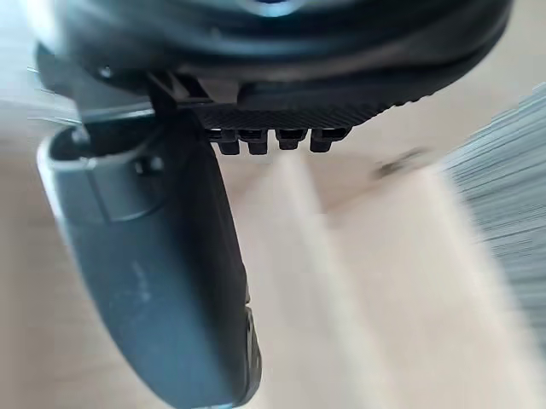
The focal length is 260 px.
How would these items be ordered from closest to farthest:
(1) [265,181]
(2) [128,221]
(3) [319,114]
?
(2) [128,221] < (3) [319,114] < (1) [265,181]

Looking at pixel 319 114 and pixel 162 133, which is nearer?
pixel 162 133

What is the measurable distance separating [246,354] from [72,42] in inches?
3.08

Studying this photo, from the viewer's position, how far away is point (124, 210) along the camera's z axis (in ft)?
0.144

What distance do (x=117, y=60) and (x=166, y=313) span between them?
4.8 cm

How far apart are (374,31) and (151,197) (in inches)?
1.82

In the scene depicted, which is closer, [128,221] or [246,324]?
[128,221]

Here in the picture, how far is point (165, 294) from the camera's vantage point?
0.052 metres

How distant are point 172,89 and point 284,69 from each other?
0.022 m

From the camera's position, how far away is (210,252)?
0.181 ft

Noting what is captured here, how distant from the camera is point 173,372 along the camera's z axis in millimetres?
61

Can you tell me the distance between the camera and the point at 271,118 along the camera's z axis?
0.239 ft

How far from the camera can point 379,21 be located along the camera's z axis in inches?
1.60

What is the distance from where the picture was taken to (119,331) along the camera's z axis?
0.055m

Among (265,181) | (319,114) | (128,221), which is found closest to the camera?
(128,221)

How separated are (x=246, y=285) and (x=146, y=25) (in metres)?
0.064

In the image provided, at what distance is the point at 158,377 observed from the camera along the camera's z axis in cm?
6.1

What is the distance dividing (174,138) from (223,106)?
16 mm

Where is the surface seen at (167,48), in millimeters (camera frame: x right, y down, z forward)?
(-18, -26, 42)

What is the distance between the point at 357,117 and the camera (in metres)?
0.071

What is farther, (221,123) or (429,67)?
(221,123)

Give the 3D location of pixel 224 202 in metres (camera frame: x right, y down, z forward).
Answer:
(-0.013, -0.001, 0.063)

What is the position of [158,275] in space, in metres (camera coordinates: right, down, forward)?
(-0.023, 0.013, 0.050)
